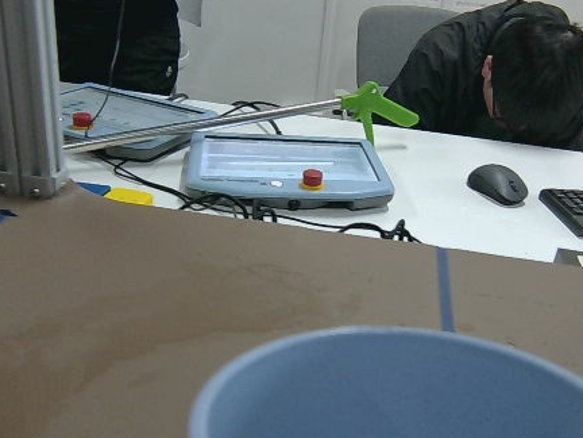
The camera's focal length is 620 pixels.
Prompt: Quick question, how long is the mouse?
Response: About 9.5 centimeters, I think.

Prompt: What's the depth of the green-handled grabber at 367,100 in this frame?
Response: Close to 107.8 centimeters.

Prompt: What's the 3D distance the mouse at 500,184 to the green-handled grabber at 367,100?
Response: 27.1 centimeters

